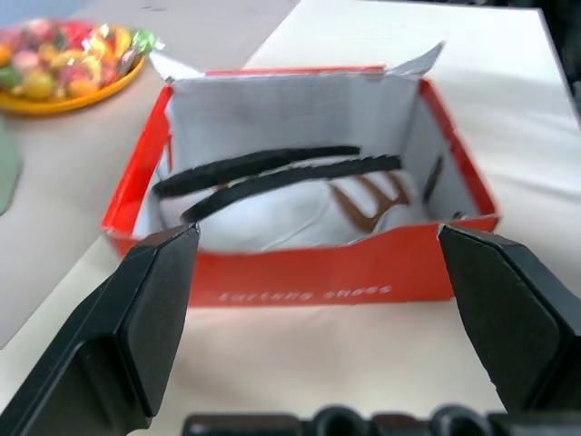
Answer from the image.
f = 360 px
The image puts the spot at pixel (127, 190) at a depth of 7.7 in.
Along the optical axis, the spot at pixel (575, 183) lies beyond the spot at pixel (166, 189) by 2.9 in.
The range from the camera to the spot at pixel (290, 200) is 7.5 in.
